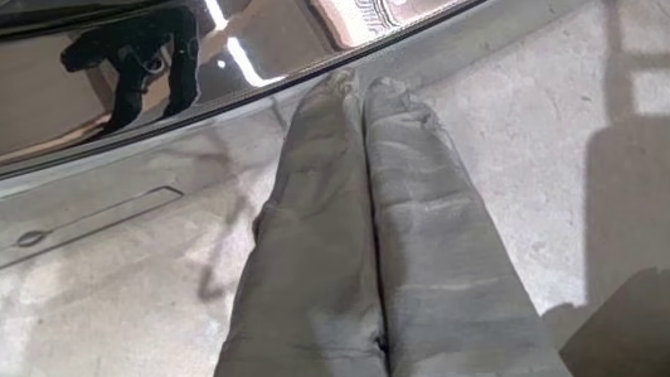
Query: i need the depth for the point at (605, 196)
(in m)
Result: That's 0.648 m.
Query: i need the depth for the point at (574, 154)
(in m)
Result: That's 0.649 m.
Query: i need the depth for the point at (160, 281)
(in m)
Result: That's 0.618 m.
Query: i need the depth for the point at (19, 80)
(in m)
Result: That's 0.208 m.
